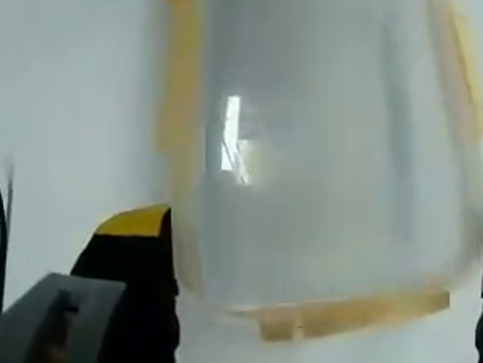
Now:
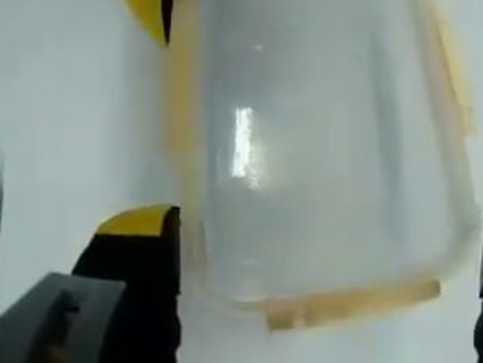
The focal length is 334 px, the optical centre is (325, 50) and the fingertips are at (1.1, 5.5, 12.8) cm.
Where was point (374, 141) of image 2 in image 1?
[390, 139]
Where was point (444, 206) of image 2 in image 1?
[455, 210]
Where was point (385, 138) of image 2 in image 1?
[401, 136]
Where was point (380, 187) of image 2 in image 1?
[395, 189]
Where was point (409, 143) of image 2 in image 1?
[424, 141]
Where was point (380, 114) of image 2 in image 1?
[397, 111]
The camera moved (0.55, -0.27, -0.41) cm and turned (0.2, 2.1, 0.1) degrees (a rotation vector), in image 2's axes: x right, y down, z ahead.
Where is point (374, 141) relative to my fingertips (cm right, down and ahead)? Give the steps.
In image 1: (390, 139)
Lens distortion: too large to triangulate
Depth ≈ 17.3 cm
Right of the camera ≈ 2.6 cm
Down from the camera ≈ 4.9 cm
From the fingertips = (right, down, depth) - fingertips = (2.6, 4.9, 17.3) - (1.1, 5.5, 12.8) = (1.5, -0.6, 4.5) cm
Between the fingers? no
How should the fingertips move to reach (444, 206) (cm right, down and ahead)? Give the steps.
In image 1: (455, 210)
Lens distortion: too large to triangulate
Depth ≈ 16.7 cm
Right of the camera ≈ 6.8 cm
Down from the camera ≈ 8.9 cm
From the fingertips = (right, down, depth) - fingertips = (6.8, 8.9, 16.7) - (1.1, 5.5, 12.8) = (5.7, 3.4, 3.9) cm
Between the fingers? no
